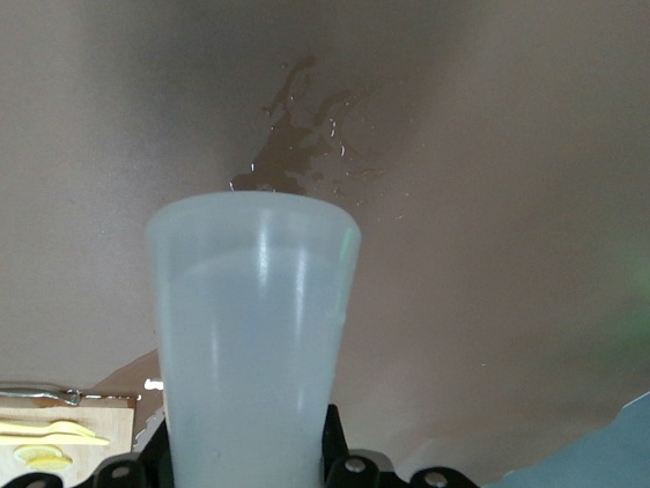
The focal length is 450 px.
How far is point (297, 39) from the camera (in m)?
0.261
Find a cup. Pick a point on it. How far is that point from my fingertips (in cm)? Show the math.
Where the fingertips would meet: at (253, 424), depth ≈ 16.4 cm
Cup: at (252, 268), depth ≈ 12.3 cm
Forward = object depth - fingertip depth = 12.3 - 16.4 = -4.1 cm
Right of the fingertips ≈ 0.3 cm
Down from the fingertips ≈ -5.8 cm
Total distance = √(forward² + right² + down²) = √((-4.1)² + 0.3² + (-5.8)²) = 7.1 cm
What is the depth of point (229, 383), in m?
0.124
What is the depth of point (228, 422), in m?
0.124
